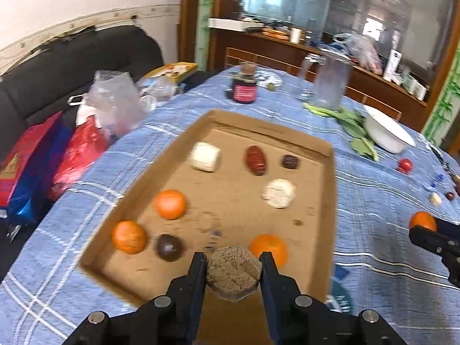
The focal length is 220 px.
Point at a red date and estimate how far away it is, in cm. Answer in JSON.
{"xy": [256, 160], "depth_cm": 28.7}
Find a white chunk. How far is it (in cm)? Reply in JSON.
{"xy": [279, 193], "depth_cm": 24.7}
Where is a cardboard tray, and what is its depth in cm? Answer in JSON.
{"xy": [328, 187], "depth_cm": 27.3}
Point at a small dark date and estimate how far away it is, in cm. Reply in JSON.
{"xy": [290, 161], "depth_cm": 30.7}
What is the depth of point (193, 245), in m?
0.217
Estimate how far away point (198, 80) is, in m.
1.077
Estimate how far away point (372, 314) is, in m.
0.063
